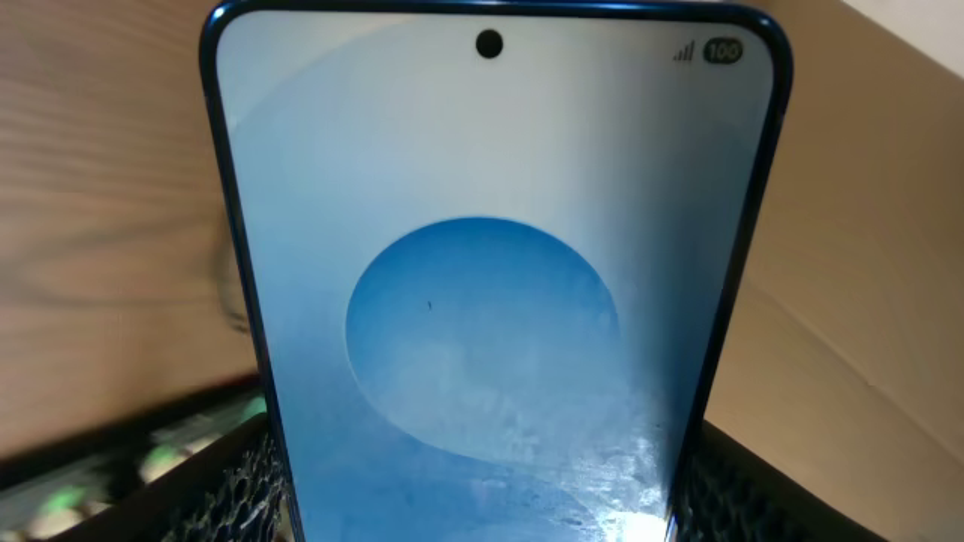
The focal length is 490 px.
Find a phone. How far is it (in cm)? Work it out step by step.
Position in the image: (493, 157)
Edge pixels: (241, 271), (740, 271)
Span in pixels = 740 - 241 = 499 px
Actual span: about 7.4 cm
Distance from the camera = focal length * actual span / span in pixels = 490 * 7.4 / 499 = 7.3 cm
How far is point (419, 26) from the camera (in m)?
0.060
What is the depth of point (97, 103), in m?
0.177
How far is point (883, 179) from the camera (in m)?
0.766
